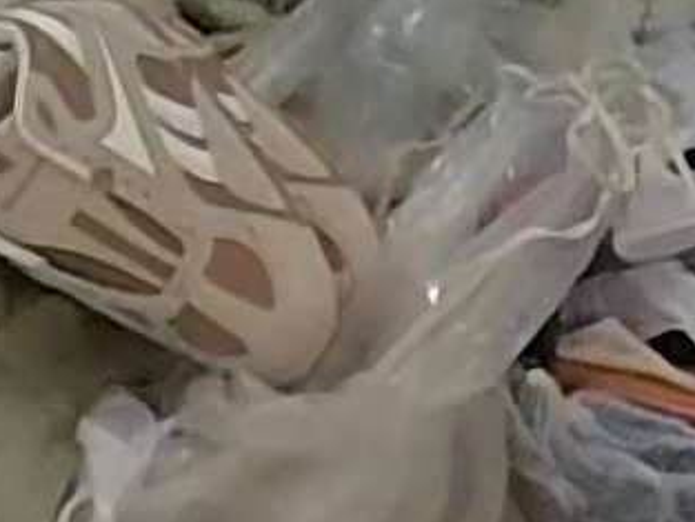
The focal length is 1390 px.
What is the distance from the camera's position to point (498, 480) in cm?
80.4

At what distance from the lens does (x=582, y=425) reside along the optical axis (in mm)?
826

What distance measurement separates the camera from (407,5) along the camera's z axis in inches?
40.01

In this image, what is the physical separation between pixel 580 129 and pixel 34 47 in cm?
33.0

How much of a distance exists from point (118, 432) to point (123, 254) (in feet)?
0.320

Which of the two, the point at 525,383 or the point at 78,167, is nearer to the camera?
the point at 78,167

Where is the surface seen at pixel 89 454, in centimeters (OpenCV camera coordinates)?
(-13.8, 10.4, 76.2)

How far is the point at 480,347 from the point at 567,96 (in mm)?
229

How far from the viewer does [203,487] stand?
0.749m

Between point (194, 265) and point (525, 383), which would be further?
point (525, 383)

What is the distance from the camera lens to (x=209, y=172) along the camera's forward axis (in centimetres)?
79.2

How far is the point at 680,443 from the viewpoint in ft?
2.715

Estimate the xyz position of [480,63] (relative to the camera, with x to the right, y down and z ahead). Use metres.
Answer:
(0.099, -0.148, 1.033)

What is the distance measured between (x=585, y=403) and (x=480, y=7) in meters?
0.345

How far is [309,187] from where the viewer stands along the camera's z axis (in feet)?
2.773

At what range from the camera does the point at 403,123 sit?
1052mm

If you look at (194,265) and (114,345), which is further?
(114,345)

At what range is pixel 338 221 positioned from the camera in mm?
865

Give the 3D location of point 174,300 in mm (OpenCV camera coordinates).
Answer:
(-97, 22, 794)

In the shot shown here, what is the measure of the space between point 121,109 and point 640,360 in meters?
0.363

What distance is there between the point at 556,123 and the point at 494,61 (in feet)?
0.399
